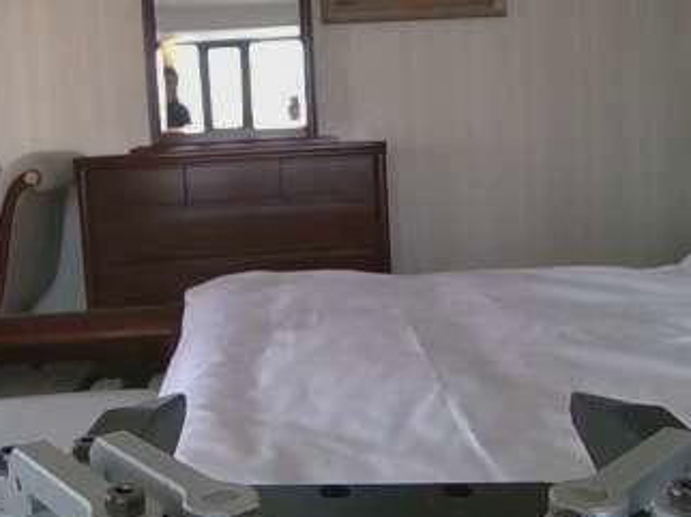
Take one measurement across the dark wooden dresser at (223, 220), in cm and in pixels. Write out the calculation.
Actual span ≈ 114.1 cm
Edges: (83, 232), (387, 208)
Apparent span = √((387 - 83)² + (232 - 208)²) = 305 px
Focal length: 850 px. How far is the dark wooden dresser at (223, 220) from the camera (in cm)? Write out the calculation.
Distance = focal length · actual span / apparent span = 850 · 114.1 / 305 = 318.0 cm
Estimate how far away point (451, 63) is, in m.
3.680
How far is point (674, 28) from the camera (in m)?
3.742
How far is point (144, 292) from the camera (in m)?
3.176
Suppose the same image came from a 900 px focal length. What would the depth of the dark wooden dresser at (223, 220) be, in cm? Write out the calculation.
Distance = focal length · actual span / apparent span = 900 · 114.1 / 305 = 336.7 cm
